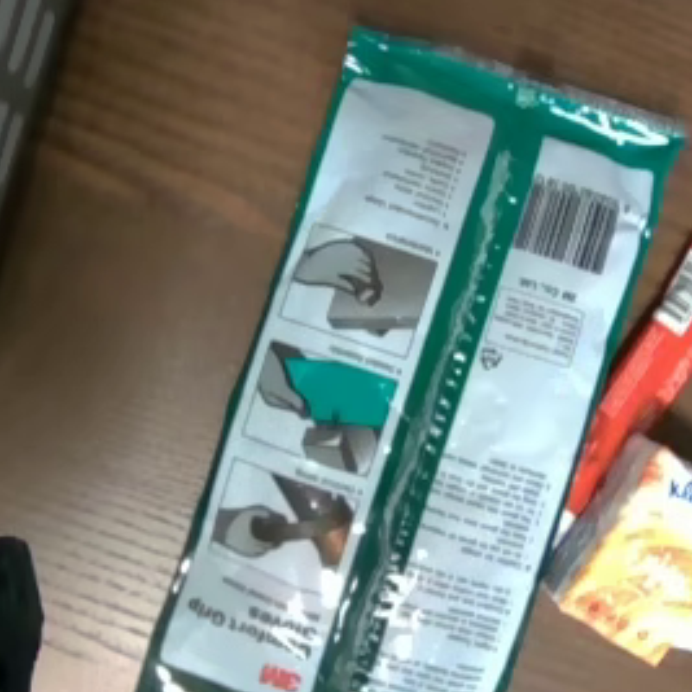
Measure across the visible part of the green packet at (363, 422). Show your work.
Actual size: about 13.1 cm
Edge pixels: (240, 383), (565, 488)
Apparent size = sqrt((565 - 240)^2 + (488 - 383)^2) = 342 px
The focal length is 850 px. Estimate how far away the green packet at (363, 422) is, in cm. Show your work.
Depth = focal length * actual size / apparent size = 850 * 13.1 / 342 = 32.6 cm
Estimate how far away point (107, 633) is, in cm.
33.1
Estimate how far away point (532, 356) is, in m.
0.324
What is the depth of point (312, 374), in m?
0.320
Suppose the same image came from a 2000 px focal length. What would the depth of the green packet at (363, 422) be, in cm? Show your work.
Depth = focal length * actual size / apparent size = 2000 * 13.1 / 342 = 76.6 cm
